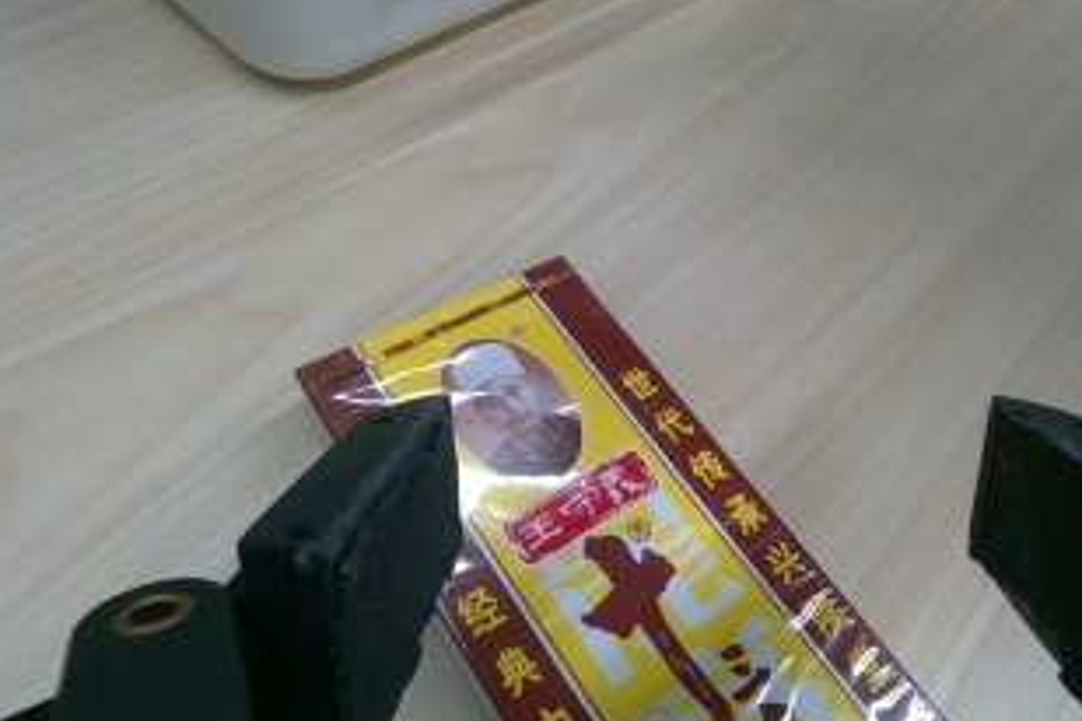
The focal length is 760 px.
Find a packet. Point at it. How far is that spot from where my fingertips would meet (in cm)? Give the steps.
Where the fingertips would meet: at (716, 446), depth ≈ 11.4 cm
Packet: at (698, 691), depth ≈ 12.0 cm
Forward = object depth − fingertip depth = 12.0 − 11.4 = 0.6 cm
Right of the fingertips ≈ -0.2 cm
Down from the fingertips ≈ 3.9 cm
Total distance = √(forward² + right² + down²) = √(0.6² + (-0.2)² + 3.9²) = 4.0 cm
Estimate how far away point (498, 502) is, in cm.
13.1
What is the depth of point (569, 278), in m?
0.160
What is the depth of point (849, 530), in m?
0.167
